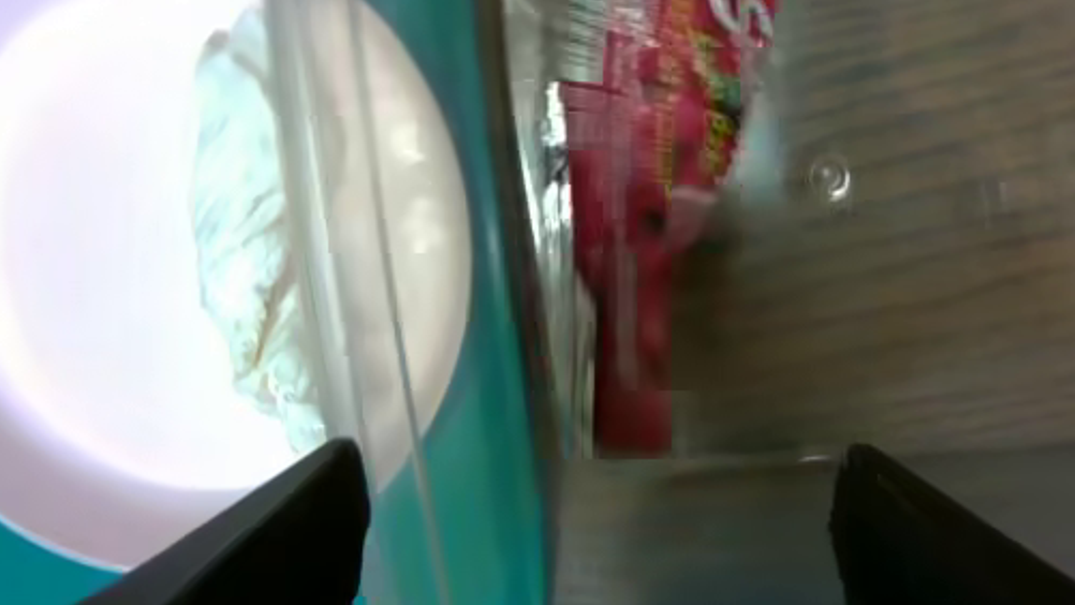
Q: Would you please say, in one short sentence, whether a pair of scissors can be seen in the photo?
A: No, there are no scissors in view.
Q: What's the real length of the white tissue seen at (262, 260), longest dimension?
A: about 0.113m
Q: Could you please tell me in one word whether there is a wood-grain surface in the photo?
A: Yes
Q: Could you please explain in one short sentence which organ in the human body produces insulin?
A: Insulin is produced by the pancreas.
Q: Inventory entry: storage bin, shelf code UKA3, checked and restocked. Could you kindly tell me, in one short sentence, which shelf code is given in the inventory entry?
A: The shelf code is UKA3.
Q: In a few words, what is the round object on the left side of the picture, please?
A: A white plate or shallow dish
